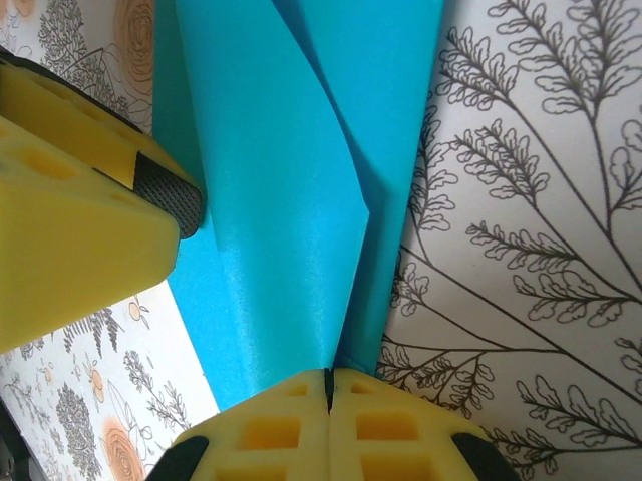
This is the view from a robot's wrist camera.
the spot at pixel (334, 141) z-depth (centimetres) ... 8
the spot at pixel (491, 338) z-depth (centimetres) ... 7
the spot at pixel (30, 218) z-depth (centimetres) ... 6
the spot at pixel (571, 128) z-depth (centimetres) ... 6
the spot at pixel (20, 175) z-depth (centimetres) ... 6
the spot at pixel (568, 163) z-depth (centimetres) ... 6
